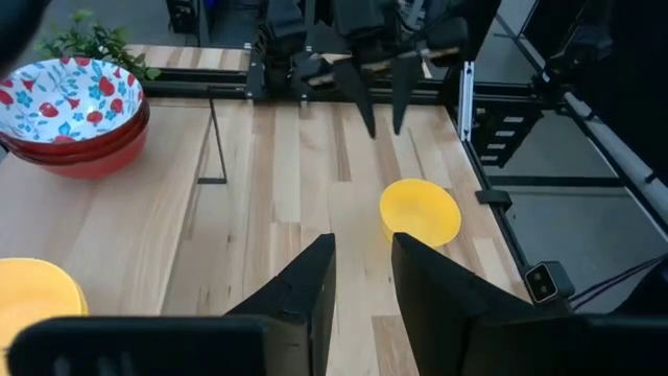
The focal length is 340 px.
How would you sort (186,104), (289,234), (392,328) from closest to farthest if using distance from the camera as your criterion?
(392,328), (289,234), (186,104)

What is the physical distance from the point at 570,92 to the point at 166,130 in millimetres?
812

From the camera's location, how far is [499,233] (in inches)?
21.10

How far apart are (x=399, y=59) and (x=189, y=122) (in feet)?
0.848

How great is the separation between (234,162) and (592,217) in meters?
1.877

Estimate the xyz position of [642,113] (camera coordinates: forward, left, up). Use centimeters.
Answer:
(193.0, -176.8, 44.9)

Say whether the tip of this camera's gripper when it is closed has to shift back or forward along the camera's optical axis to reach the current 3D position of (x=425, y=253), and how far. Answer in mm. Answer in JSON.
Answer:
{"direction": "back", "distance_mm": 21}

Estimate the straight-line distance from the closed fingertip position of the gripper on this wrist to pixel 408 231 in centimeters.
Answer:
42.1

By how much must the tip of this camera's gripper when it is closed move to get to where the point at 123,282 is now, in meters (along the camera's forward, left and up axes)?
(0.171, 0.188, -0.058)

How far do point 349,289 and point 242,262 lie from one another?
14.9cm

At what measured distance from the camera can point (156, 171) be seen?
1.176 ft

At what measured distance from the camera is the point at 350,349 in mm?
406

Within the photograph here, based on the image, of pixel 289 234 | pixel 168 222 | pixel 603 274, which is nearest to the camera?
pixel 168 222

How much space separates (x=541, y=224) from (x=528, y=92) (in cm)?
111.8

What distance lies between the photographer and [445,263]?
3.25 inches

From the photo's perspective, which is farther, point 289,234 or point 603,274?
point 603,274

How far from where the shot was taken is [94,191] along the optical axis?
33.4 cm

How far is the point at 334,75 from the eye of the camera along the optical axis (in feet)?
1.210

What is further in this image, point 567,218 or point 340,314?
point 567,218

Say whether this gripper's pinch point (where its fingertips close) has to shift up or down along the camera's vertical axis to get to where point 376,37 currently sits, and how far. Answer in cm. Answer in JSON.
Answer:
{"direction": "up", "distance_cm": 17.3}

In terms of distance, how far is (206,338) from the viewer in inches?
1.39

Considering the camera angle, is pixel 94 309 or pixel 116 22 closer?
pixel 94 309

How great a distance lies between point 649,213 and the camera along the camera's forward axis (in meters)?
1.761

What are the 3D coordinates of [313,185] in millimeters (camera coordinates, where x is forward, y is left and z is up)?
(560, 37, 9)

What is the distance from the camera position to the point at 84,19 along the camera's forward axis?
528mm

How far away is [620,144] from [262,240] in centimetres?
244.5

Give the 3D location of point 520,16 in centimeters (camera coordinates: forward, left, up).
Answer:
(290.2, -159.8, 151.7)
